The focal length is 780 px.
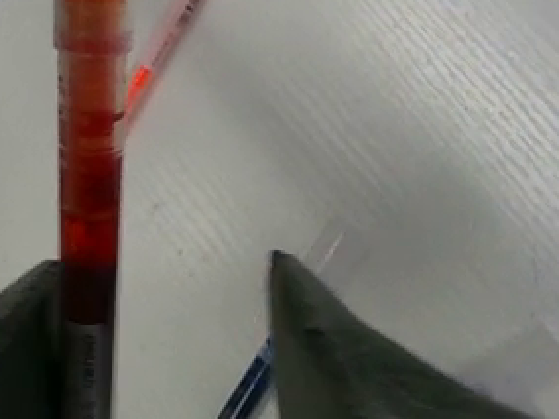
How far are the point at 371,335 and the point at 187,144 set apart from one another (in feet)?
0.707

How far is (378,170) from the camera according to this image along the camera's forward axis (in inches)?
10.94

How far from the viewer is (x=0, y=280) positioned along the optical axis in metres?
0.344

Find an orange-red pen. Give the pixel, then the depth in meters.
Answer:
(87, 288), 0.113 meters

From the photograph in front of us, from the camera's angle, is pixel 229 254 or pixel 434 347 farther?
pixel 229 254

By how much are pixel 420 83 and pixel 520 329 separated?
88mm

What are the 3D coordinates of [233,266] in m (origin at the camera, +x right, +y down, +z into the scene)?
(-0.018, 0.021, 0.297)

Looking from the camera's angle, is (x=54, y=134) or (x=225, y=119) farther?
(x=54, y=134)

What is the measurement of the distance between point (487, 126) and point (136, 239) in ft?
0.467

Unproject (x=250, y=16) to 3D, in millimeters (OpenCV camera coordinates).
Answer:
(-12, -76, 305)

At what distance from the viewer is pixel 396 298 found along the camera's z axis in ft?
0.888

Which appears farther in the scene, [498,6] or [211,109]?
[211,109]

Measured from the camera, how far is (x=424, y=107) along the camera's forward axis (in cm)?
27.3

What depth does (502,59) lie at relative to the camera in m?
0.264

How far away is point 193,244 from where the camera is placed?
305 mm

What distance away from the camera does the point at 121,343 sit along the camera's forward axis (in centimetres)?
31.4

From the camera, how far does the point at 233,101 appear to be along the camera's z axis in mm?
304
